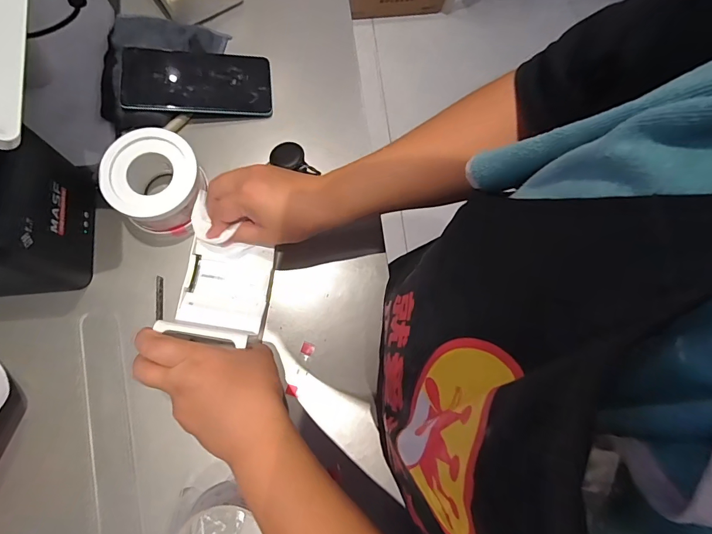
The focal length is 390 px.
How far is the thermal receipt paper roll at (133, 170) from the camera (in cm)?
39.2
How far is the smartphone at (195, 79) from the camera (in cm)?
43.9
